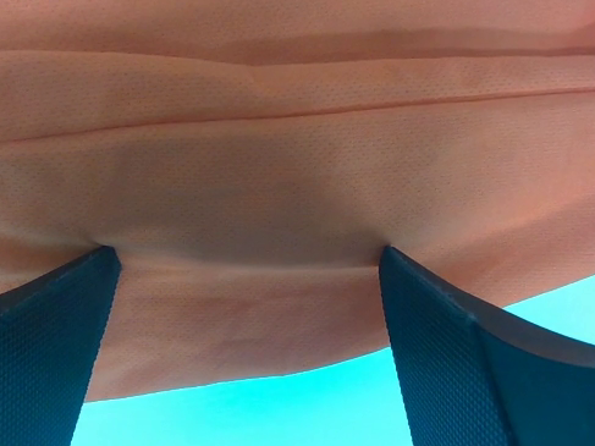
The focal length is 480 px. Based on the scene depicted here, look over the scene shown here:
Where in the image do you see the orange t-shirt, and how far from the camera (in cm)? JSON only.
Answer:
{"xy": [264, 98], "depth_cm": 12.5}

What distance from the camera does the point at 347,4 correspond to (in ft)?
0.432

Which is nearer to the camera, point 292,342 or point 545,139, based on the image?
point 545,139

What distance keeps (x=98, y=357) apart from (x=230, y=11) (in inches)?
4.58

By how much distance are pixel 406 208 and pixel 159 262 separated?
0.075 metres

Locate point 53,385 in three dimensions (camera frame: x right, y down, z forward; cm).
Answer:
(-5.5, 3.6, 10.5)

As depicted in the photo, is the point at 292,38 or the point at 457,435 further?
the point at 292,38

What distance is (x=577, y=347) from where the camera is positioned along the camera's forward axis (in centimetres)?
8.1

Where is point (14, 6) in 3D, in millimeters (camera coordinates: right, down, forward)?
(-70, -53, 110)

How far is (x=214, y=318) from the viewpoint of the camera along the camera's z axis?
0.159m

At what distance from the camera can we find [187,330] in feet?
0.521

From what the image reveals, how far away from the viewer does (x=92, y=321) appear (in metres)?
0.127

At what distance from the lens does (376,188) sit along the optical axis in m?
0.138

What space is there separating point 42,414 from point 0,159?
0.201ft

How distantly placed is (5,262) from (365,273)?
11.0 cm

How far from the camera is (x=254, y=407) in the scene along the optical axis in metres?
0.196

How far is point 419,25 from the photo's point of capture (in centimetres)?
14.0
